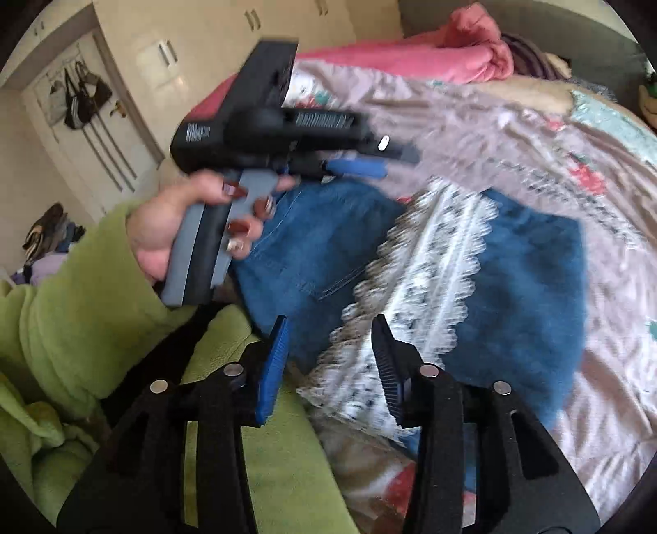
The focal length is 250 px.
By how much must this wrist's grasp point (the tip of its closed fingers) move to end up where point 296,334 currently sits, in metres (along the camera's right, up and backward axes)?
(-0.025, -0.018, -0.057)

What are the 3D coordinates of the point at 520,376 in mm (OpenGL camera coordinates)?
(122, -72, -113)

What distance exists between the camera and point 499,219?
17.3 cm

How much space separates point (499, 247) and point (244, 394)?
7.53 inches

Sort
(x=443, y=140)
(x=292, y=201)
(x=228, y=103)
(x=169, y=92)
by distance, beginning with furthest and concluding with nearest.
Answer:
(x=169, y=92), (x=443, y=140), (x=292, y=201), (x=228, y=103)

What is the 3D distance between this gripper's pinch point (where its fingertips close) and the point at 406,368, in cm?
5.4

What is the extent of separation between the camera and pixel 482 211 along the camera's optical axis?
0.179 meters

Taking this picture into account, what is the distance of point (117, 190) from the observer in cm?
186.7

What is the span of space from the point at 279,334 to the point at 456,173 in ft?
0.910

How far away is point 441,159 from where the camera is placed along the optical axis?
11.44 inches

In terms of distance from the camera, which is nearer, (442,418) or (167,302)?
(442,418)

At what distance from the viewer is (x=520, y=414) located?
5.0 centimetres

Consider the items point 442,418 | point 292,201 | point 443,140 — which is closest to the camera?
point 442,418

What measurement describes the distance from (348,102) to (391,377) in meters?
0.589

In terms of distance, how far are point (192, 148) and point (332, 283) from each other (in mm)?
144

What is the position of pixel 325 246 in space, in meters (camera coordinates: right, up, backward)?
(-0.003, 0.015, -0.230)

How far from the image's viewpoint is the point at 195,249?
0.158 meters

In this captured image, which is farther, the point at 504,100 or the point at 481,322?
the point at 504,100

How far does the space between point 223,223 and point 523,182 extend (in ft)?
1.042

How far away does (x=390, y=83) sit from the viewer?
1.573 feet

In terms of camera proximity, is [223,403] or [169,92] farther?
[169,92]

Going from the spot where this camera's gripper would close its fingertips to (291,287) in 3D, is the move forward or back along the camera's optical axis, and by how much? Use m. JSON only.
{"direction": "forward", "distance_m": 0.082}

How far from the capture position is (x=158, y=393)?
6.2 centimetres

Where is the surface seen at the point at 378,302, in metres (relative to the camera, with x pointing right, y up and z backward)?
(0.034, -0.027, -0.167)

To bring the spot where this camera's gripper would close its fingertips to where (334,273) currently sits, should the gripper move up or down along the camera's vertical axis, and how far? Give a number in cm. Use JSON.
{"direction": "up", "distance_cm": 2.8}

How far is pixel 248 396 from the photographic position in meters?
0.070

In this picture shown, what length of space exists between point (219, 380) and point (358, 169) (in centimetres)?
21.0
